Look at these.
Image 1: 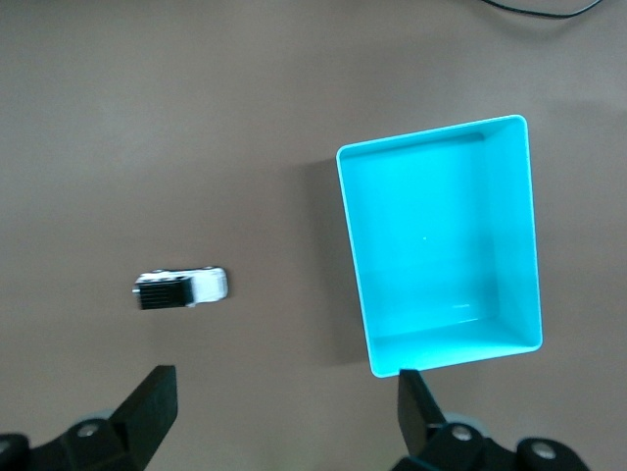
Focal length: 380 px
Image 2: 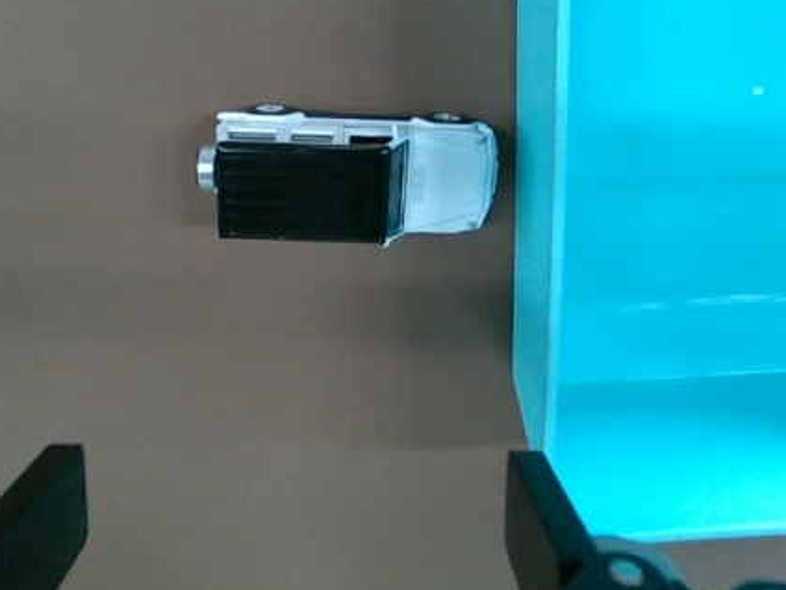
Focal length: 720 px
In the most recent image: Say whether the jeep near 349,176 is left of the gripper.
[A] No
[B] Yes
[A] No
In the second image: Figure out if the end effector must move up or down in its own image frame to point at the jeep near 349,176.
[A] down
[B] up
[B] up
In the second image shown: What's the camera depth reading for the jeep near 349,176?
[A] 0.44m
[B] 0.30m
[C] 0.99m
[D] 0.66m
[B] 0.30m
